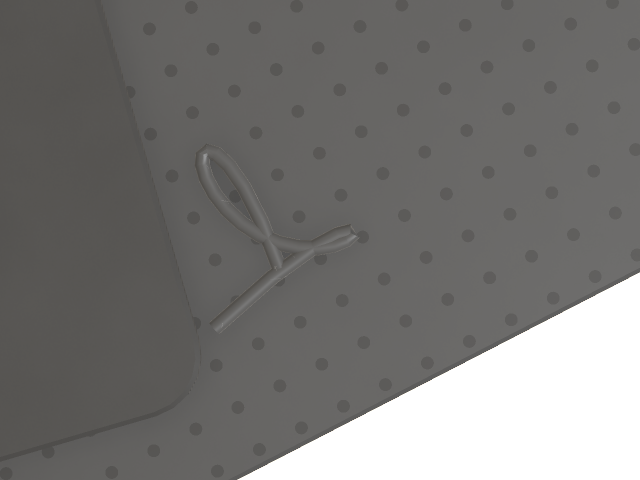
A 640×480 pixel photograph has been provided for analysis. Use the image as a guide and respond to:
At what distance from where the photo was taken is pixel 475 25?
2.172 feet

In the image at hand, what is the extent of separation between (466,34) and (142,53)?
136 millimetres

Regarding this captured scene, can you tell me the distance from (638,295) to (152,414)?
913mm

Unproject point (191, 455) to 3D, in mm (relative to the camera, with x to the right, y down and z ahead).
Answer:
(-54, 90, 660)

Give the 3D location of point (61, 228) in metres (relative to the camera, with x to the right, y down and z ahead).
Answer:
(-0.106, -0.005, 0.651)

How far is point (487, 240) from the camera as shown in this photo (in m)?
0.66

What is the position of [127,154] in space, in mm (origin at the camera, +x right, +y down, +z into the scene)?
(-79, -35, 651)

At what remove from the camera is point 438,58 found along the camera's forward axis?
662 millimetres

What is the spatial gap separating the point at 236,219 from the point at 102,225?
5.5cm

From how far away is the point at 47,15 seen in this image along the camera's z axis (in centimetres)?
65.2

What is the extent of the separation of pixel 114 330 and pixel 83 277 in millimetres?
25

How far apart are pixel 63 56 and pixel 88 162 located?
0.147ft

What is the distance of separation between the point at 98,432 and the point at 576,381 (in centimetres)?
89.9

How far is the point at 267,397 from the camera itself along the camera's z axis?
0.66 m

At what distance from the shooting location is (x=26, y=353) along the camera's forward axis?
651 millimetres

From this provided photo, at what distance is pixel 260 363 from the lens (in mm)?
660

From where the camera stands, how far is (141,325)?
2.135 ft

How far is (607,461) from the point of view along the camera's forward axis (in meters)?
1.49
